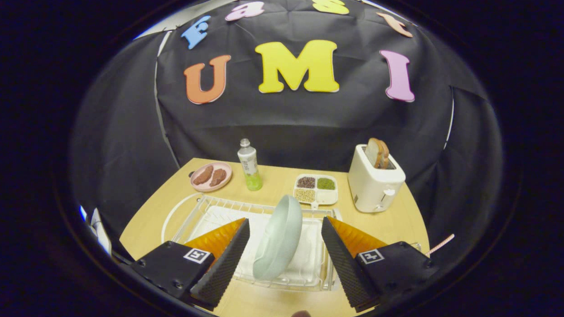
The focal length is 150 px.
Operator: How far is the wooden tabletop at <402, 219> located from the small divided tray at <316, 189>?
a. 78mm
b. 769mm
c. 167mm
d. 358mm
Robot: d.
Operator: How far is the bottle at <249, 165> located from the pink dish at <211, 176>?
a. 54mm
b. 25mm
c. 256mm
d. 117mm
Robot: c.
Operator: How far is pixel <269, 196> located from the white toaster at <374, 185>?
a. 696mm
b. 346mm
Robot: b.
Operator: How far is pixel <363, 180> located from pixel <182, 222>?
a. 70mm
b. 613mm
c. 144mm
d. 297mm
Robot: b.
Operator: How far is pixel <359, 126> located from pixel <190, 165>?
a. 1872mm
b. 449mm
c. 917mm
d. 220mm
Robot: c.
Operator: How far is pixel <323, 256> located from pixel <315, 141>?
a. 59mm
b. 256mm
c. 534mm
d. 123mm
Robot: c.
